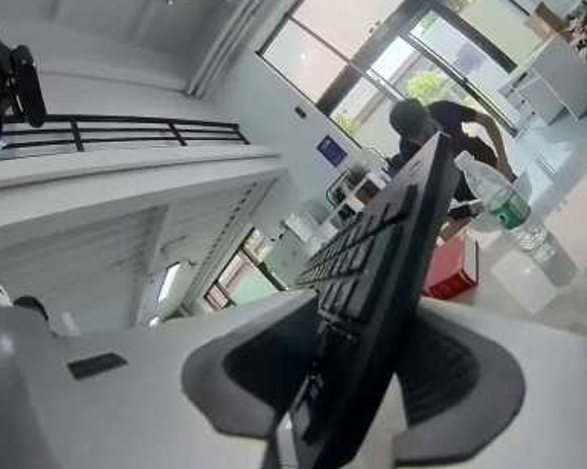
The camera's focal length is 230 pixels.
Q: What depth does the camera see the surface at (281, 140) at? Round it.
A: approximately 342 centimetres
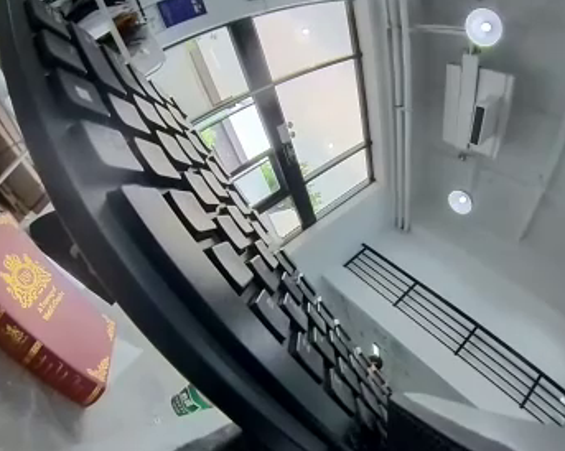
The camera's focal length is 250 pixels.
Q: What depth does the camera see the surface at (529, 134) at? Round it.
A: approximately 271 centimetres
